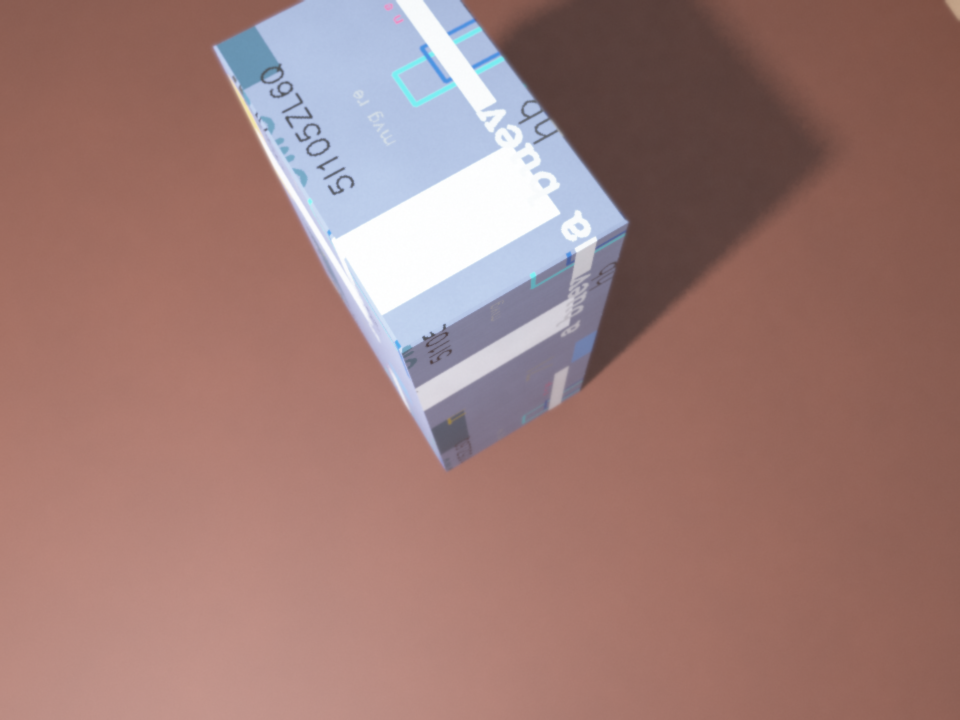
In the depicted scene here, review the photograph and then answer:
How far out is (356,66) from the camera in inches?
8.78

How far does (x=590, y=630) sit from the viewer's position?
32.1 cm

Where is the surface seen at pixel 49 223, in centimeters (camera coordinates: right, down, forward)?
(-20.0, -6.4, 38.6)

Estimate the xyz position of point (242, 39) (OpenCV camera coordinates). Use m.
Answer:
(-0.065, -0.088, 0.227)

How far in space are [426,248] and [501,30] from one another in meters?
0.25

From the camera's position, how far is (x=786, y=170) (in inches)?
15.03

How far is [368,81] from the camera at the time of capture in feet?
0.73

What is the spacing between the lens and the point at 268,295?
14.59 inches

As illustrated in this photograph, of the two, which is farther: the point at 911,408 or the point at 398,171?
the point at 911,408

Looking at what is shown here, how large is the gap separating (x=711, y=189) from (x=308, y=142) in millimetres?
224

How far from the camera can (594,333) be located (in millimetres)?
282

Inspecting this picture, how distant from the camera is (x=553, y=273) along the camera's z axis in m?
0.21

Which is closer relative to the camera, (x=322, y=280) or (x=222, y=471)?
(x=222, y=471)

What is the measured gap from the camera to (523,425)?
0.35 metres

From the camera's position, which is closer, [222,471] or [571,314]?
[571,314]

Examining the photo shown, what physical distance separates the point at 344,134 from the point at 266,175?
0.19 metres

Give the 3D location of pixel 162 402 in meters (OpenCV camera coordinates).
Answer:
(-0.137, 0.018, 0.356)

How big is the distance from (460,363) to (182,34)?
0.948ft

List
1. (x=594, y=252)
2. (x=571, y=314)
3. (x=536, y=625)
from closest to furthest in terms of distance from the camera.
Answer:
(x=594, y=252) < (x=571, y=314) < (x=536, y=625)

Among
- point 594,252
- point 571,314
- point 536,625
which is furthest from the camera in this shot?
point 536,625

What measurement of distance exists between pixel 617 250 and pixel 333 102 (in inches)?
3.34

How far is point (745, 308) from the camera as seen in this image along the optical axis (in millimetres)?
361

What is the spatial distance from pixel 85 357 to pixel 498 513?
194 mm
